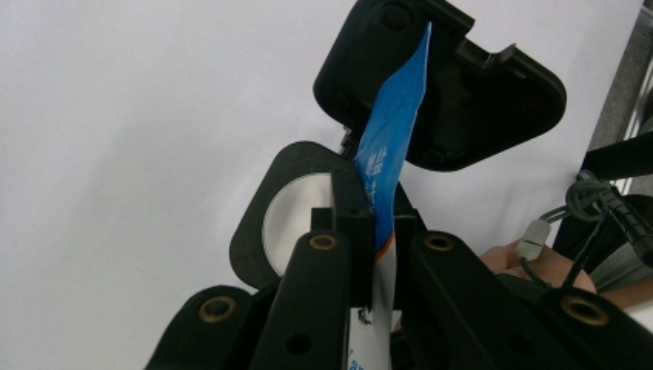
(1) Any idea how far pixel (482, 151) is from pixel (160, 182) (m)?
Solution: Straight line: 0.195 m.
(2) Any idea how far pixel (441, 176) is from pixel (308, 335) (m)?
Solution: Straight line: 0.229 m.
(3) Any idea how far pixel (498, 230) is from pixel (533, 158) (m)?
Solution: Straight line: 0.068 m.
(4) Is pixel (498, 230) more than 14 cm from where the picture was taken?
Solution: Yes.
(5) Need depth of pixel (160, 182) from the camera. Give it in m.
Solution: About 0.222 m.
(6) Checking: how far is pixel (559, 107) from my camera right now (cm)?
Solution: About 9.7 cm.
